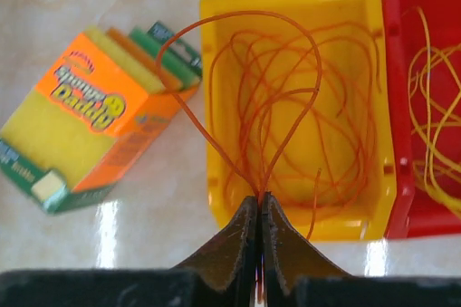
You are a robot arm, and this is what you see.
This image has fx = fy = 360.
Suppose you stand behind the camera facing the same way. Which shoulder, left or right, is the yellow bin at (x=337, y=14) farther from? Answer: left
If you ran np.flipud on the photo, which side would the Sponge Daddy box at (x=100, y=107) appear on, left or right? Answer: left
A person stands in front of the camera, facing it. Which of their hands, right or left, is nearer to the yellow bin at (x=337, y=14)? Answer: left
